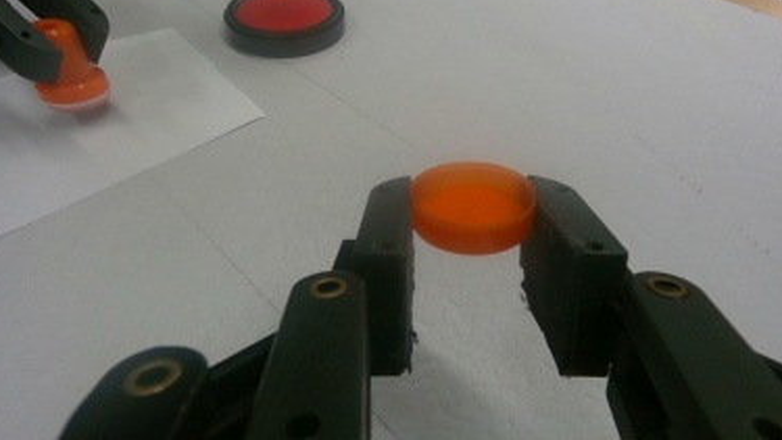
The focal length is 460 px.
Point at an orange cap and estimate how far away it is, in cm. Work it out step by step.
Position in the image: (78, 92)
Opposite edges: (70, 25), (73, 110)
Span in the image = sqrt((73 - 70)^2 + (110 - 25)^2) = 85 px
Actual span ≈ 3.5 cm
Distance = focal length * actual span / span in the image = 460 * 3.5 / 85 = 18.9 cm
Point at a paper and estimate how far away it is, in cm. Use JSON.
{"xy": [59, 153], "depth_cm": 19.2}
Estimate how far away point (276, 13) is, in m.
0.264
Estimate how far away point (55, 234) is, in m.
0.165
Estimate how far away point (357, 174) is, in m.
0.196
